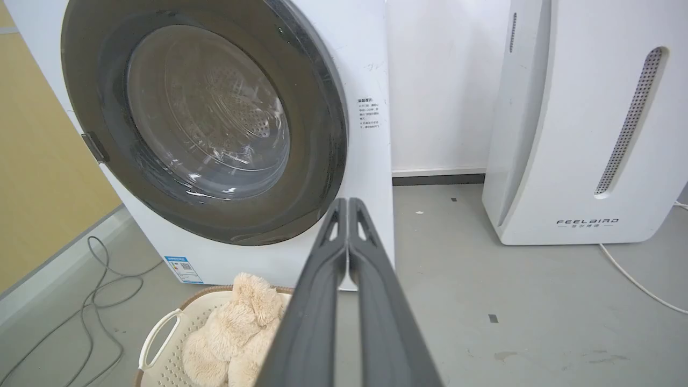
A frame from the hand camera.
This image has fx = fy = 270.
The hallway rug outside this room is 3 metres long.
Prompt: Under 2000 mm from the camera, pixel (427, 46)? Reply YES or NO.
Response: YES.

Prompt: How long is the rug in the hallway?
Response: The hallway rug is 3 metres long.

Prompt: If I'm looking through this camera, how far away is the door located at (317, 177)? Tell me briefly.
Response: From the viewpoint of this photo, the door located at (317, 177) is 424 mm away.

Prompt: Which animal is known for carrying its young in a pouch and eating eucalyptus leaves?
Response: The koala carries its young in a pouch and eats eucalyptus leaves.

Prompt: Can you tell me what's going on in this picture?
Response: A gripper points toward a front-loading washing machine, with a basket holding something fluffy below it and a white FEELBIRD appliance standing to the right.

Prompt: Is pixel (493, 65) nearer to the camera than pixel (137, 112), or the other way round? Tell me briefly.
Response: Between pixel (493, 65) and pixel (137, 112), the nearer to the camera turns out to be pixel (137, 112).

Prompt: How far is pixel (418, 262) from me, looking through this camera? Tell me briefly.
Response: Pixel (418, 262) appears at a camera distance of 732 mm.

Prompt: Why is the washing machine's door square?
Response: It isn't square; it's round.

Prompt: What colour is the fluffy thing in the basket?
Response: Cream or pale beige.

